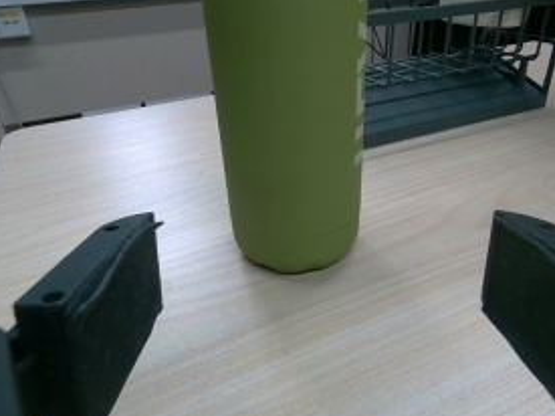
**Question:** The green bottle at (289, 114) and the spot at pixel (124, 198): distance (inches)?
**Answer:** About 7.0 in.

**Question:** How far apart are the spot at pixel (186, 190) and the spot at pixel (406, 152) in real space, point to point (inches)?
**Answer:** About 6.9 in.

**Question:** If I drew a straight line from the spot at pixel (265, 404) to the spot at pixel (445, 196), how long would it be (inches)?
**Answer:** About 7.4 in.

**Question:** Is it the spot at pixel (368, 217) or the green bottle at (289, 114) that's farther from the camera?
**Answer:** The spot at pixel (368, 217).

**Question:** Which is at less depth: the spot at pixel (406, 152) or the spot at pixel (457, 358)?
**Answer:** The spot at pixel (457, 358).

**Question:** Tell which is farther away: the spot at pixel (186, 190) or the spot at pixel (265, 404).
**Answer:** The spot at pixel (186, 190).

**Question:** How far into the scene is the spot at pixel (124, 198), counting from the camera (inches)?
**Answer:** About 12.5 in.

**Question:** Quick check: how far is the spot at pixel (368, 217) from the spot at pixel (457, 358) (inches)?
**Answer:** About 4.4 in.

